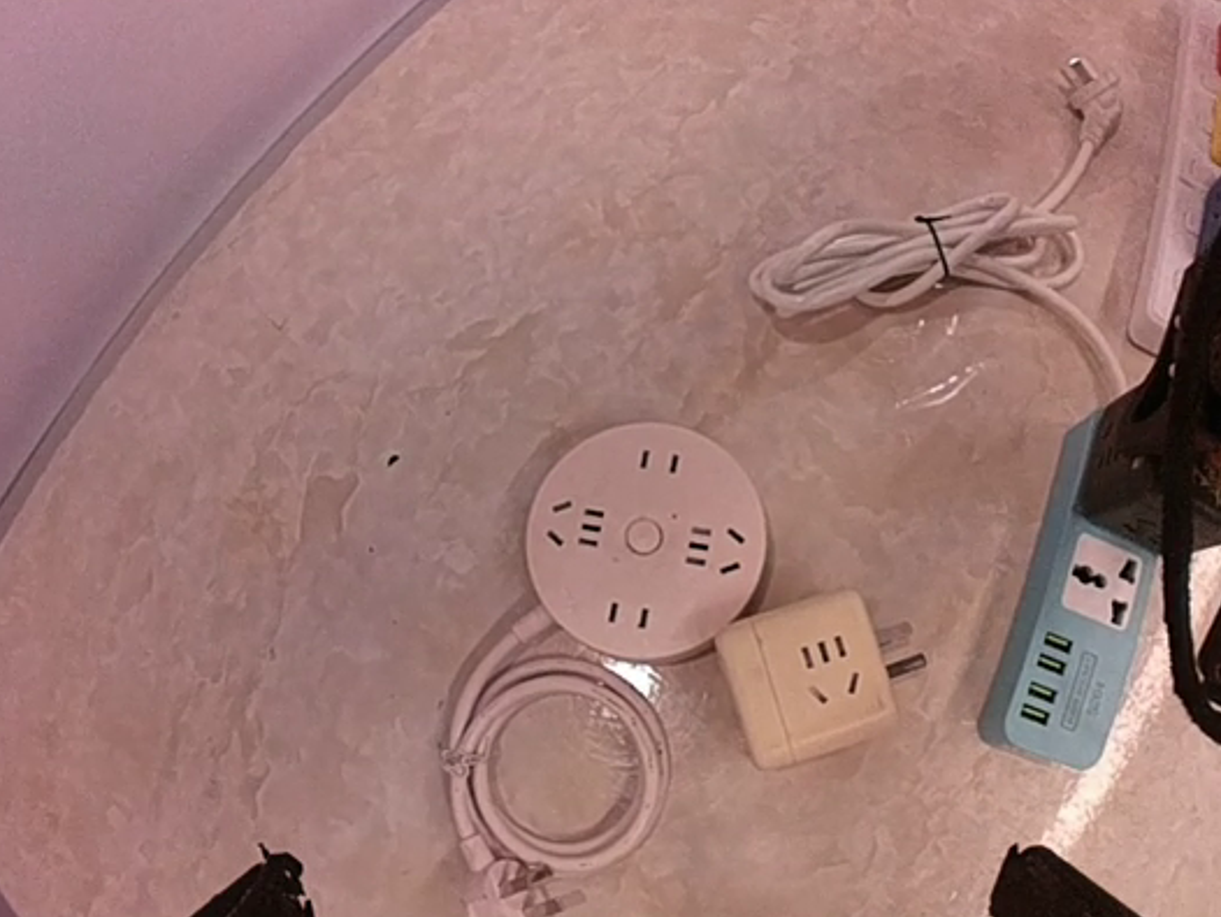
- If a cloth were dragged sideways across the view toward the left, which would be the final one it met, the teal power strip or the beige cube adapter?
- the beige cube adapter
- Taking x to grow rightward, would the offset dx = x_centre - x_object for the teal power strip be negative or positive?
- negative
